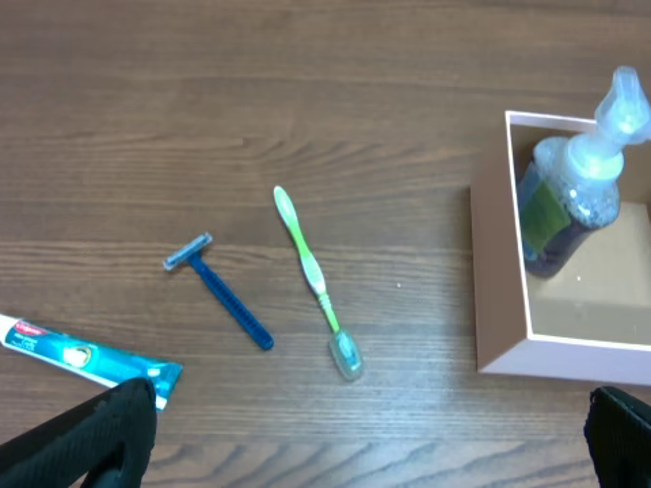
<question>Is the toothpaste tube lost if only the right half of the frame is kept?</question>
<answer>yes</answer>
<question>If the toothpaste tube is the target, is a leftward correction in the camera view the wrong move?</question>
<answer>no</answer>
